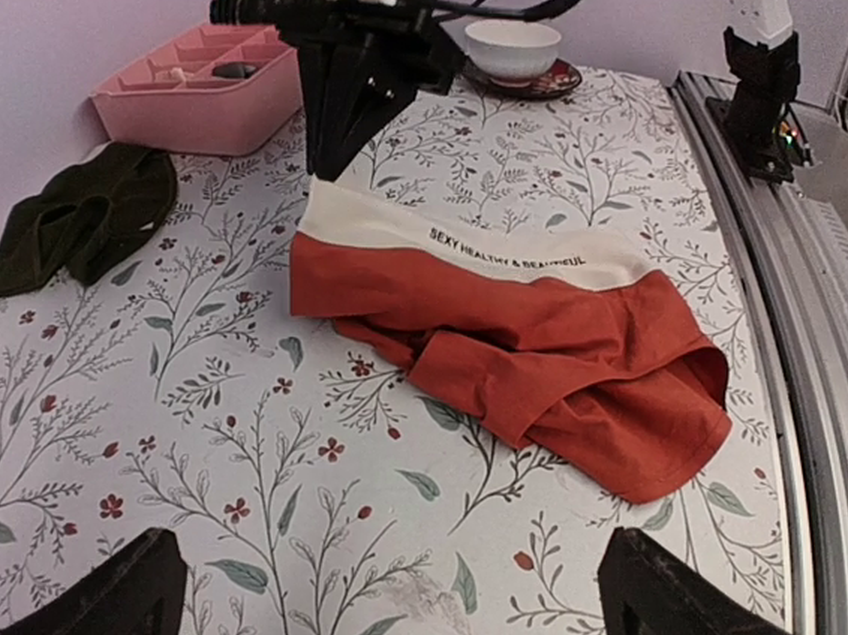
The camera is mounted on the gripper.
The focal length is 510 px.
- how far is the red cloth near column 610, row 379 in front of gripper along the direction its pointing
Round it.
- 16 centimeters.
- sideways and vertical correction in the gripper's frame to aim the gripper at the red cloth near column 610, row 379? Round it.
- 12 centimeters right, then 6 centimeters down.
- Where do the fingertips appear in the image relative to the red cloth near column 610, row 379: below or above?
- Below.
